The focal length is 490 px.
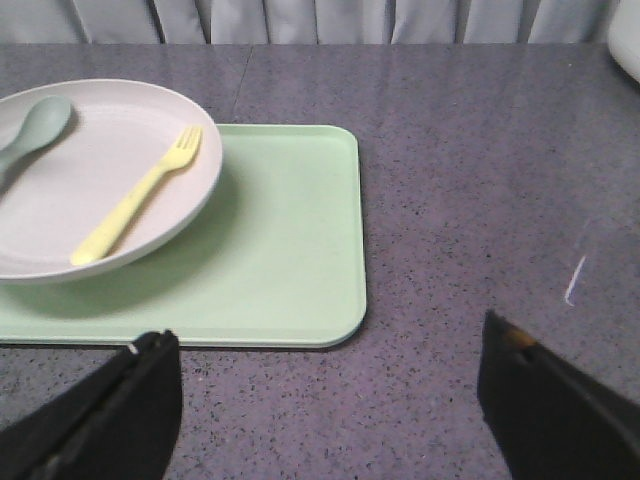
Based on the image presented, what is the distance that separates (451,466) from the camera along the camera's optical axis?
0.884ft

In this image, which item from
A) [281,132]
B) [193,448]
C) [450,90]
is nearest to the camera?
[193,448]

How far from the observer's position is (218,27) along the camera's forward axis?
0.686 metres

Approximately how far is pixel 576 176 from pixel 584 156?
0.038 meters

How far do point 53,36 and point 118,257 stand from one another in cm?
54.1

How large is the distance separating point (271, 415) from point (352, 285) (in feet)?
0.361

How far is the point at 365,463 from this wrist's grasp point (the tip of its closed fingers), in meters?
0.184

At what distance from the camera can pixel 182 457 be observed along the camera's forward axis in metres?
0.275

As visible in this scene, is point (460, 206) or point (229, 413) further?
point (460, 206)

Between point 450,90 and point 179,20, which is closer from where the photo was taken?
point 450,90

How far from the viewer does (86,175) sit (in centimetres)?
44.6

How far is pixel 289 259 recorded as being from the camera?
381 mm

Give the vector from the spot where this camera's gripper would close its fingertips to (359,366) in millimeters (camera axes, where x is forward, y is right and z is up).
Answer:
(198, 24, -56)

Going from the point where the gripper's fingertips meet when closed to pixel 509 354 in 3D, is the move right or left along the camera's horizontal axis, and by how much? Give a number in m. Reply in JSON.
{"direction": "right", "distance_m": 0.035}

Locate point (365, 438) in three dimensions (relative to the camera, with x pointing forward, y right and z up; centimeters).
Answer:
(28.1, 2.8, -11.9)

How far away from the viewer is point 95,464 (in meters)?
0.078

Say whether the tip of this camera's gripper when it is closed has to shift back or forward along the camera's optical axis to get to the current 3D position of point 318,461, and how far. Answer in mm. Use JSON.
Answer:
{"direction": "forward", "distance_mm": 156}

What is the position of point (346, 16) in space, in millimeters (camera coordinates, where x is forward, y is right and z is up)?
(664, 40, 284)

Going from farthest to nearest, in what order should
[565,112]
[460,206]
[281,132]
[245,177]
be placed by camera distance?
[565,112], [281,132], [245,177], [460,206]

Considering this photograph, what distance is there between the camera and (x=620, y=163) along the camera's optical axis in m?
0.471

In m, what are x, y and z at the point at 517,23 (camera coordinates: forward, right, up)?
(0.662, 0.267, 0.273)

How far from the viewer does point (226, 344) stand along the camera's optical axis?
0.320 m

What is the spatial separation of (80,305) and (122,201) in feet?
0.336

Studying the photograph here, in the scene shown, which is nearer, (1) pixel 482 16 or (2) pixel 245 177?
(2) pixel 245 177

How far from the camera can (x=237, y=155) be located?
0.485 meters

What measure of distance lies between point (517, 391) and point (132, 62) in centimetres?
66.4

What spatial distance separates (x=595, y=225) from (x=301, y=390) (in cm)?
27.9
